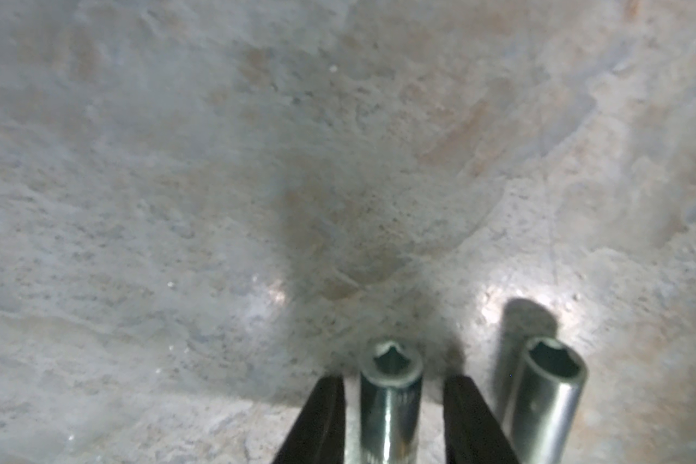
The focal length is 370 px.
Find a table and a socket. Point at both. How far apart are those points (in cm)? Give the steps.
Table: pixel (274, 81), depth ~ 7.3 cm
Socket: pixel (390, 426), depth ~ 8.3 cm
Difference across the image ~ 7.4 cm
Depth difference = 8.3 - 7.3 = 1.0 cm
Straight-line distance = sqrt(difference across the image**2 + depth difference**2) = sqrt(7.4**2 + 1.0**2) = 7.5 cm
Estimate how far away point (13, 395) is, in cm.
9.4
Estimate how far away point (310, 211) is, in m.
0.081
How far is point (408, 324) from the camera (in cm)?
9.0
